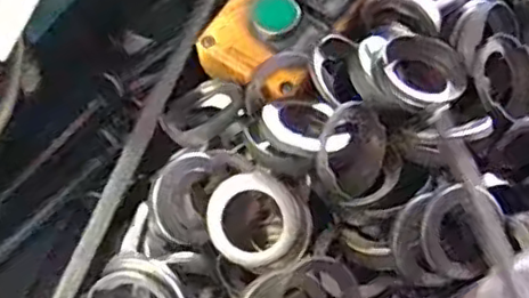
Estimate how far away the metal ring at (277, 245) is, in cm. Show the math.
Edge pixels: (255, 169), (255, 273)
Physical size: about 5.9 cm
Apparent size = 273 - 169 = 104 px
Focal length: about 730 px
Distance from the camera = focal length * physical size / apparent size = 730 * 5.9 / 104 = 41.4 cm
